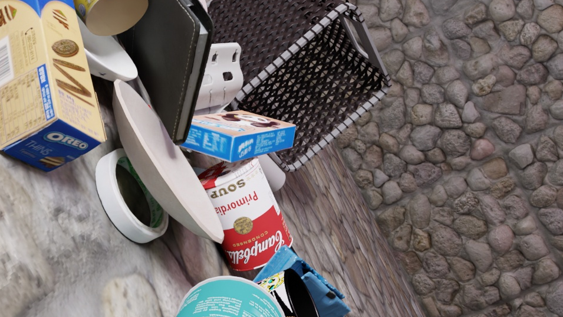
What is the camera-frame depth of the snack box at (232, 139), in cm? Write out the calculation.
Edges: (191, 120), (292, 146)
True span across the line of sight ≈ 12.9 cm
Span in pixels = √((292 - 191)² + (146 - 120)²) = 104 px
Focal length ≈ 540 px
Distance from the camera = focal length · true span / span in pixels = 540 · 12.9 / 104 = 67.0 cm
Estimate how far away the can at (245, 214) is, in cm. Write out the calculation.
Edges: (220, 162), (264, 265)
True span across the line of sight ≈ 13.8 cm
Span in pixels = √((264 - 220)² + (265 - 162)²) = 112 px
Distance from the camera = focal length · true span / span in pixels = 540 · 13.8 / 112 = 66.5 cm
